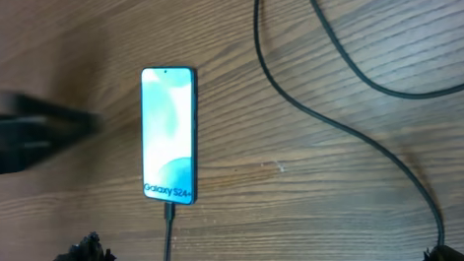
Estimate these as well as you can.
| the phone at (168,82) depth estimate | 36.3cm |
